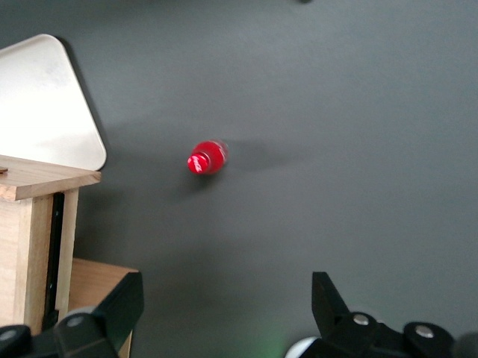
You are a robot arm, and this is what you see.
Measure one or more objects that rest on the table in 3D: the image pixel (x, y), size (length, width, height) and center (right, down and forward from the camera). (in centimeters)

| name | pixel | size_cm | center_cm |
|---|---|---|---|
| red bottle | [209, 156] | [4.5, 4.4, 18.0] | [-4.3, -4.2, 48.5] |

